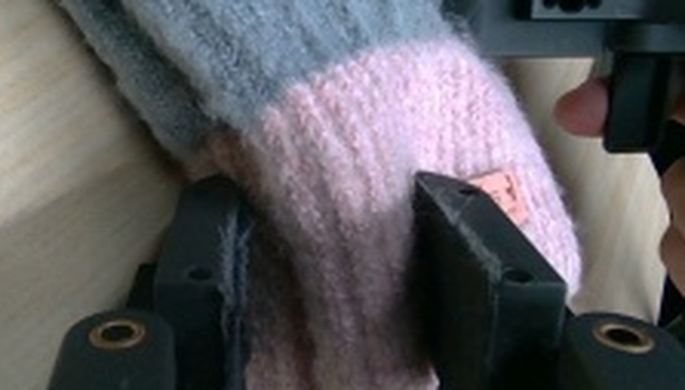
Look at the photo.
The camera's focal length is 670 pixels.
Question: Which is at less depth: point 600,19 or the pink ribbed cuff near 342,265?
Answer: The pink ribbed cuff near 342,265

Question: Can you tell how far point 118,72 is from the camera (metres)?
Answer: 0.103 m

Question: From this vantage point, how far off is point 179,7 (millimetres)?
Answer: 100 mm

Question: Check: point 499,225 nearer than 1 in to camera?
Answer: No

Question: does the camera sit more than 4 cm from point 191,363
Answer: Yes

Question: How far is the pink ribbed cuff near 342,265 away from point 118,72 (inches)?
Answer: 1.9 in

